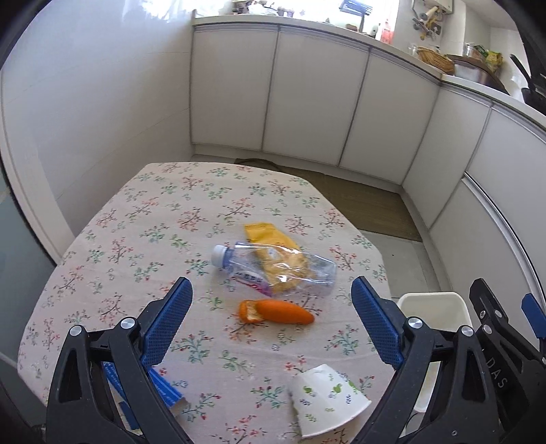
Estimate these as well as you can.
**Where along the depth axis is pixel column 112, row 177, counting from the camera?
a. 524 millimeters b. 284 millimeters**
a

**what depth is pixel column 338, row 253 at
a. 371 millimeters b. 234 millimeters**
a

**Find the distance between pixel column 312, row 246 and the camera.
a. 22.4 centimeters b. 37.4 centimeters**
b

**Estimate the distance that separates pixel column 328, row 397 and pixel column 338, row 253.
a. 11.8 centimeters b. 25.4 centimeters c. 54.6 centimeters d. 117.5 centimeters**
b

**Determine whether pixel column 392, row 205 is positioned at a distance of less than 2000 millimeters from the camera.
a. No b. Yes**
b

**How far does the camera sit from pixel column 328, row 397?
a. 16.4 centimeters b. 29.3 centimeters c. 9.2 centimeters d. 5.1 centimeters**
a

